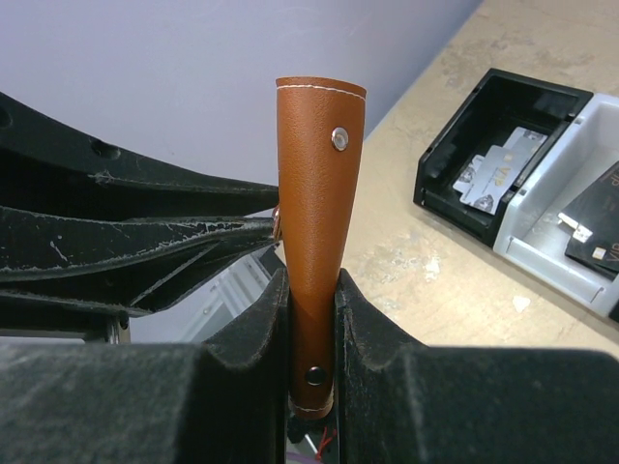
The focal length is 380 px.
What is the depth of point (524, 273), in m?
0.426
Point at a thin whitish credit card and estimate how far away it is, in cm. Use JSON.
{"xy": [462, 184], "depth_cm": 49.0}
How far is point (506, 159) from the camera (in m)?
0.471
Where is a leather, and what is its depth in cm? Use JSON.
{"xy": [319, 174], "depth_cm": 10.7}
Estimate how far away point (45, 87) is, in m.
0.391
